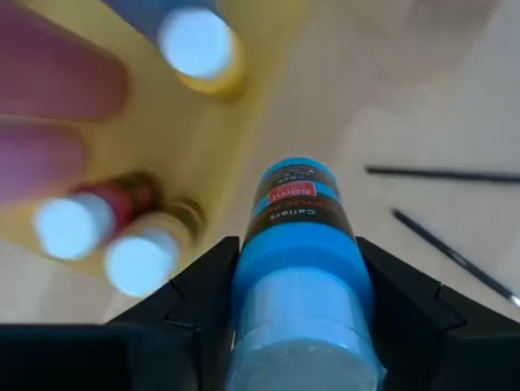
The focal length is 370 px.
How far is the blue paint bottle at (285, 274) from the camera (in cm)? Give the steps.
Physical size ≈ 2.8 cm
Edges: (236, 274), (368, 274)
Size in the image = 368 - 236 = 132 px
Distance from the camera = focal length · physical size / size in the image = 370 · 2.8 / 132 = 7.8 cm
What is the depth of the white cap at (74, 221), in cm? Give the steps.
Physical size ≈ 2.7 cm
Edges: (68, 197), (83, 257)
Size in the image = √((83 - 68)² + (257 - 197)²) = 62 px
Distance from the camera = focal length · physical size / size in the image = 370 · 2.7 / 62 = 16.1 cm
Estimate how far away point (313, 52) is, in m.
0.241
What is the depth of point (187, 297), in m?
0.068
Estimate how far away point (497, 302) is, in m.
0.261
